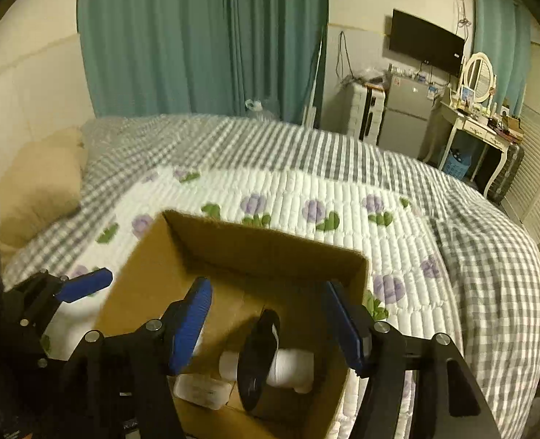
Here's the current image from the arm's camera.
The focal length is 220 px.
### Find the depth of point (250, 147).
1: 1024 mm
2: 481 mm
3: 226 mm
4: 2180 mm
2

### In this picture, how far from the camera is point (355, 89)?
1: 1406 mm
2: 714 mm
1

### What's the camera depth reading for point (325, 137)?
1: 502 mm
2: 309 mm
1

